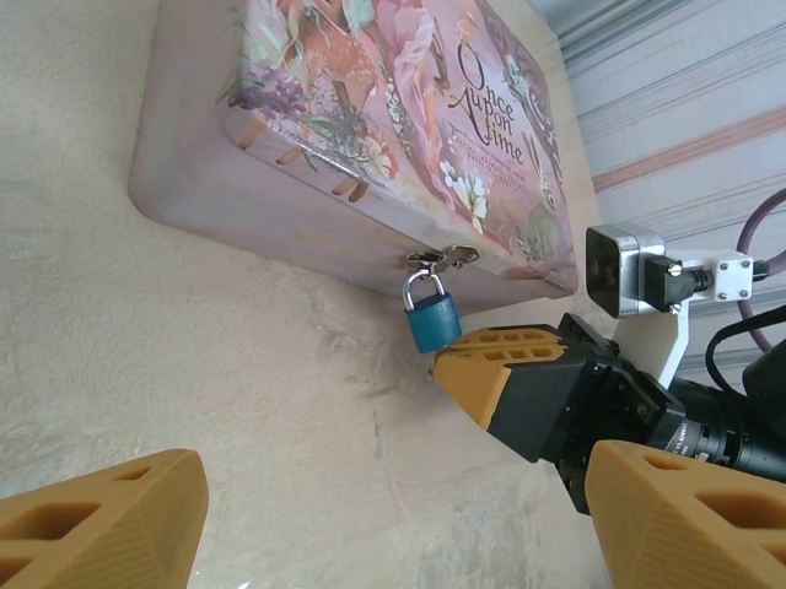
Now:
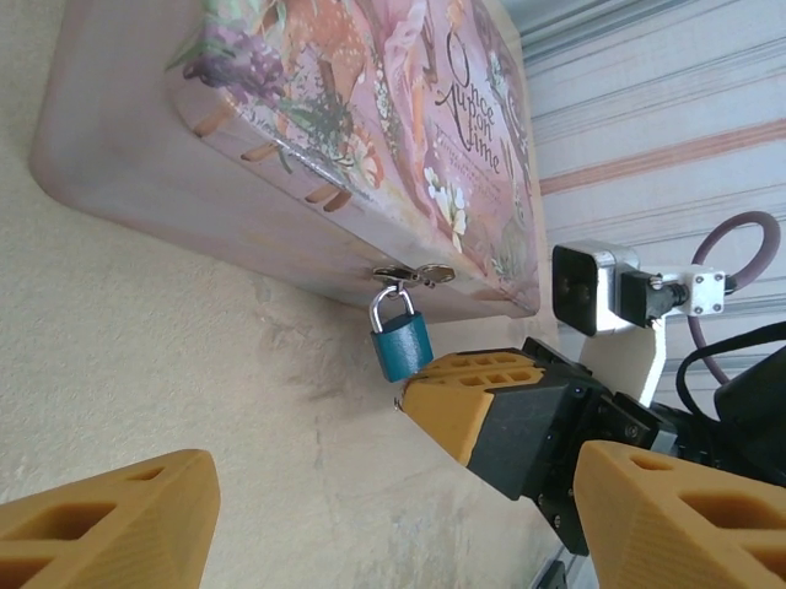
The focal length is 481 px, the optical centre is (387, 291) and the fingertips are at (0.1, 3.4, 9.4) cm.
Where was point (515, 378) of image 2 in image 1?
[536, 354]
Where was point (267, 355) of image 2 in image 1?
[325, 357]
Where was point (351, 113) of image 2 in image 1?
[365, 120]
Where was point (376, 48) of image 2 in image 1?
[386, 66]
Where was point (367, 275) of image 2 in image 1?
[402, 263]
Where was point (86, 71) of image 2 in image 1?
[164, 114]
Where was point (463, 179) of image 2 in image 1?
[482, 170]
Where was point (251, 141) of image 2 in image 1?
[281, 148]
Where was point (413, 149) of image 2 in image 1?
[427, 146]
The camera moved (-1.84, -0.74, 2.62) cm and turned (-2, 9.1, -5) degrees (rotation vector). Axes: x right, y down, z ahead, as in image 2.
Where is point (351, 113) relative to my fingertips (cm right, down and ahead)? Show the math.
In image 1: (365, 120)
Lens distortion: small
Corrected for the turn = (365, 120) rotated by (2, -9.1, 5) degrees = (303, 93)
Shift in x = 303 − 351 = -48 px
Pixels from centre = 303 − 387 = -84 px
Depth = (focal length × move right − pixels from centre × move ahead) / shift = (481 × (-1.84) − (-84) × 2.62) / (-48) = (-885.04 − (-220.08)) / (-48) = -664.96 / (-48) = 13.9 cm
Right of the camera = (x − centre x) × depth / focal length = (351 − 387) × 13.9 / 481 = -1.0 cm
Down from the camera = (y − centre y) × depth / focal length = (113 − 291) × 13.9 / 481 = -5.1 cm
From the fingertips = (right, down, depth) − fingertips = (-1.0, -5.1, 13.9) − (0.1, 3.4, 9.4) = (-1.1, -8.5, 4.5) cm
Between the fingers? no
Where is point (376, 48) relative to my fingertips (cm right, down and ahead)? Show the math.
In image 1: (386, 66)
Lens distortion: small
Corrected for the turn = (386, 66) rotated by (2, -9.1, 5) degrees = (329, 40)
Shift in x = 329 − 376 = -47 px
Pixels from centre = 329 − 387 = -58 px
Depth = (focal length × move right − pixels from centre × move ahead) / shift = (481 × (-1.84) − (-58) × 2.62) / (-47) = (-885.04 − (-151.96)) / (-47) = -733.08 / (-47) = 15.6 cm
Right of the camera = (x − centre x) × depth / focal length = (376 − 387) × 15.6 / 481 = -0.4 cm
Down from the camera = (y − centre y) × depth / focal length = (48 − 291) × 15.6 / 481 = -7.9 cm
From the fingertips = (right, down, depth) − fingertips = (-0.4, -7.9, 15.6) − (0.1, 3.4, 9.4) = (-0.5, -11.3, 6.2) cm
Between the fingers? no
